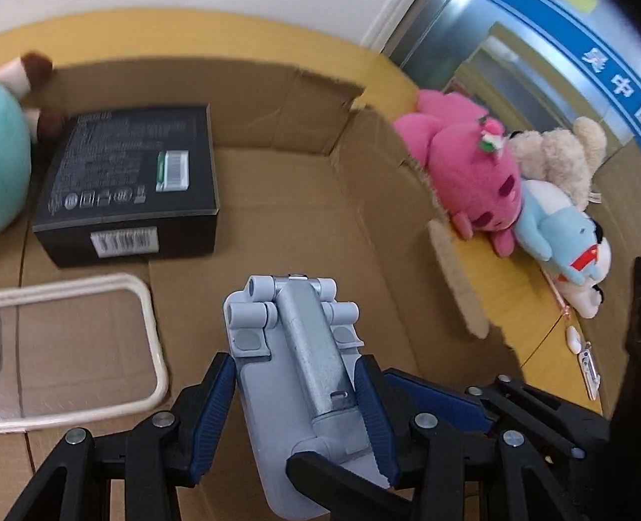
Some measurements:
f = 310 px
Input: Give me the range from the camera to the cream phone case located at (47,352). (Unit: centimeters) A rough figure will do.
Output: 10 cm
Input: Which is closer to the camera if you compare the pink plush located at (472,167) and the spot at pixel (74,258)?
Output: the spot at pixel (74,258)
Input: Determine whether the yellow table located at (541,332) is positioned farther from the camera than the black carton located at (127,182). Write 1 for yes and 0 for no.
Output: 1
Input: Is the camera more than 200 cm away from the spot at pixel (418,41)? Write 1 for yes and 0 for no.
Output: 0
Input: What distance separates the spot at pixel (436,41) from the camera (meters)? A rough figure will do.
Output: 0.62 m
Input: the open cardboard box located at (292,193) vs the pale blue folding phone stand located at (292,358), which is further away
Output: the open cardboard box
